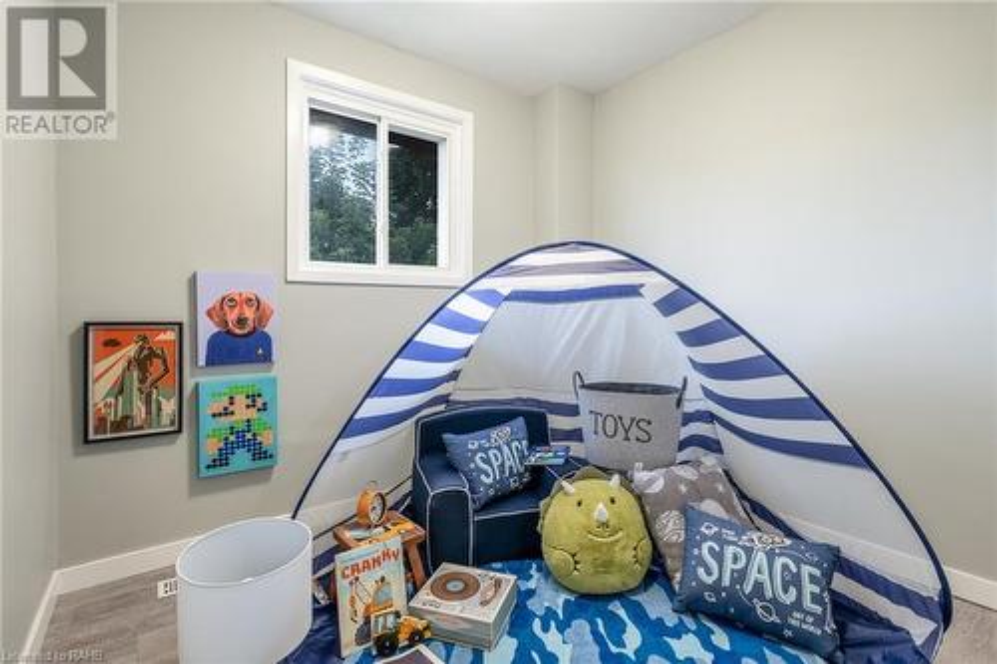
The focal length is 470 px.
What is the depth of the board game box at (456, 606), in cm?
160.1
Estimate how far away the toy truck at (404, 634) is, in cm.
151.0
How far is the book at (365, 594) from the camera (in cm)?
152.5
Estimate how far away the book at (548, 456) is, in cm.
211.5
